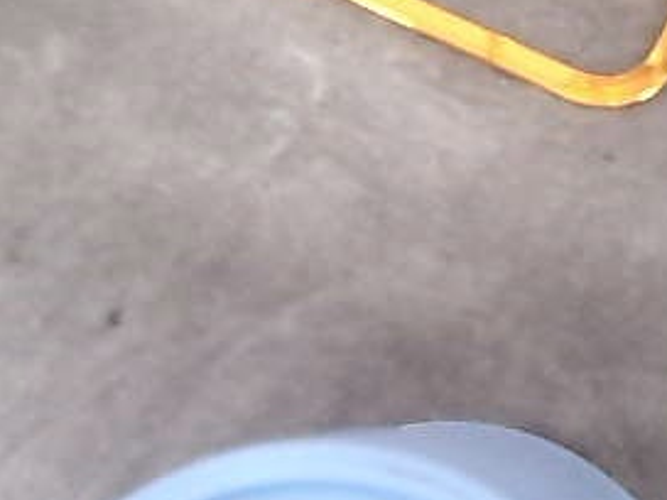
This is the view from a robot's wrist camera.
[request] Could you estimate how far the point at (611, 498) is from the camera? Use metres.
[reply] 0.178 m
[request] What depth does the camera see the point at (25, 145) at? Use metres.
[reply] 0.221 m
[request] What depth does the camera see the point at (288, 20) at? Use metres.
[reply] 0.217 m
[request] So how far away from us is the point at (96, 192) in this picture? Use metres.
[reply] 0.215 m
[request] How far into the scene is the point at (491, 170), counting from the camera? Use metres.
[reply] 0.201 m
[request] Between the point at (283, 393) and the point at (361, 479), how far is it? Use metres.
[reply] 0.114 m
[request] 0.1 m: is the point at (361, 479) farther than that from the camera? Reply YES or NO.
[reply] NO
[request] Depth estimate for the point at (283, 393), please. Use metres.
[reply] 0.198 m
